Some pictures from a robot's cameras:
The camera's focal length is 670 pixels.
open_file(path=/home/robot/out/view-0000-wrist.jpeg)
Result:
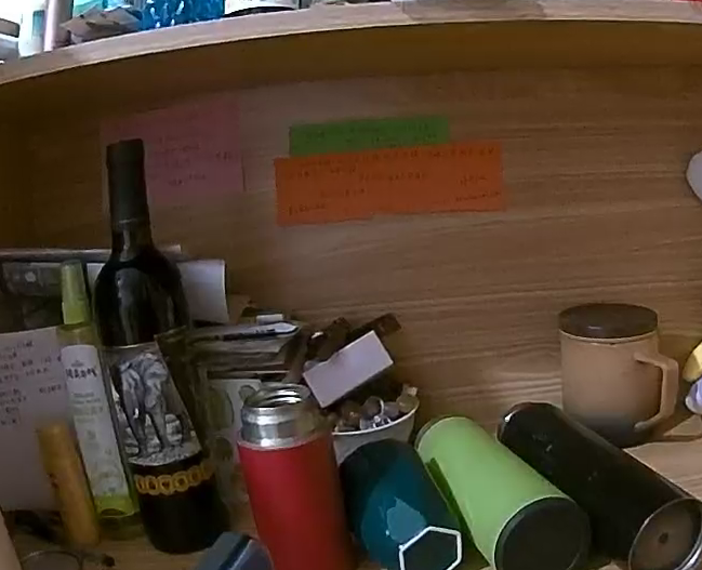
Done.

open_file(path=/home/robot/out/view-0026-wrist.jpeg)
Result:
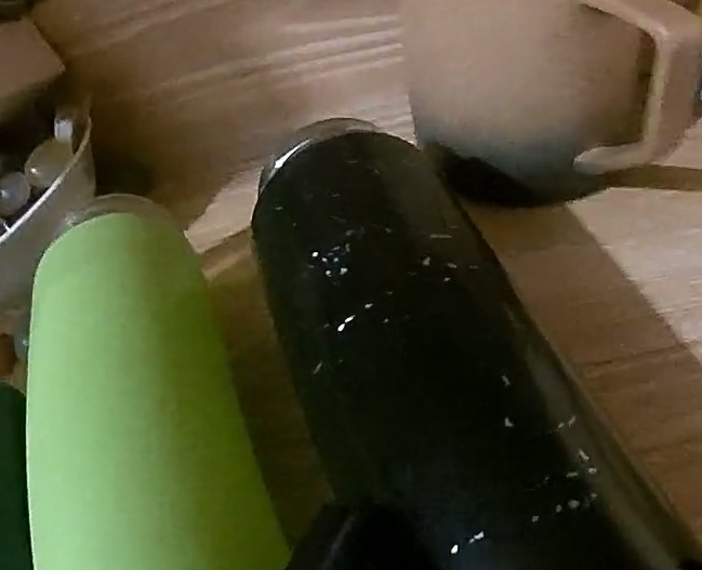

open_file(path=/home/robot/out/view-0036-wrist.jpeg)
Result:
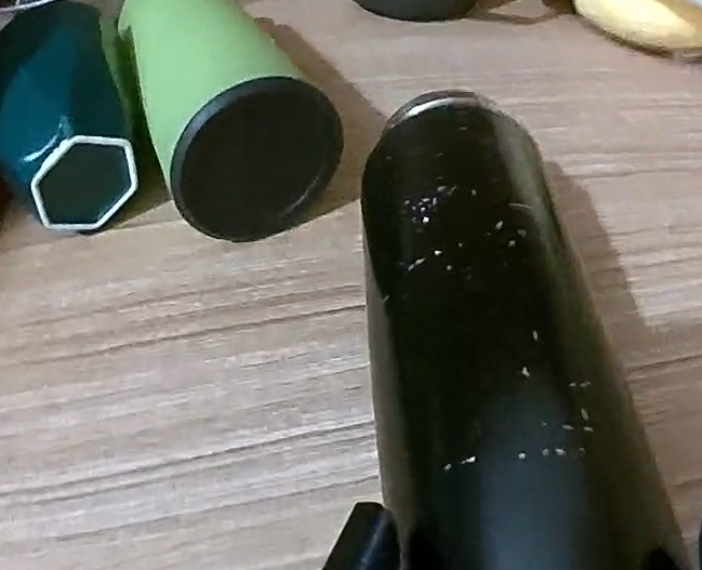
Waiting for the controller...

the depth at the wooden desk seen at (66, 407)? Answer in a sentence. I'd say 20.6 cm.
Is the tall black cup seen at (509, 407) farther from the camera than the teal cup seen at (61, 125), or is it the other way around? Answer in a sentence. The farther one is the teal cup.
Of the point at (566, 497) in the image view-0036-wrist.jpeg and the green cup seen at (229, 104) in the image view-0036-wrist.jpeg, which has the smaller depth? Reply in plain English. The point at (566, 497) in the image view-0036-wrist.jpeg, by the look of it.
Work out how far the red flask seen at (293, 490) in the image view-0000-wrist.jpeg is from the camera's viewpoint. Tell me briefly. 38.7 cm, roughly.
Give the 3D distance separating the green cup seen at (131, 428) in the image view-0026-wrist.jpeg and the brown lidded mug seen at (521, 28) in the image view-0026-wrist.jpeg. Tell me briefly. Best guess: 15.3 cm.
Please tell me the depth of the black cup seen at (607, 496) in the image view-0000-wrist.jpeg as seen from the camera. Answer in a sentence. I'd say 37.5 cm.
